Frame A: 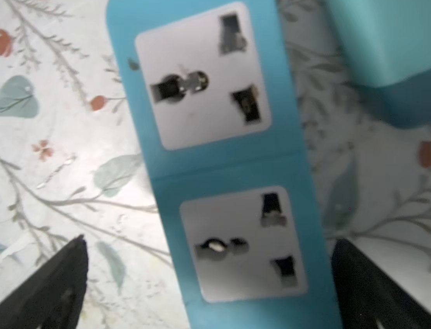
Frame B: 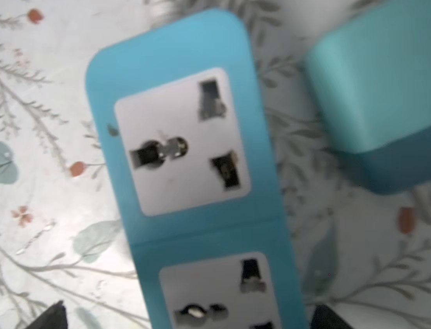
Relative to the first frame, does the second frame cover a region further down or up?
up
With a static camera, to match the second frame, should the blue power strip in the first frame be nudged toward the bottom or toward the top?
toward the bottom
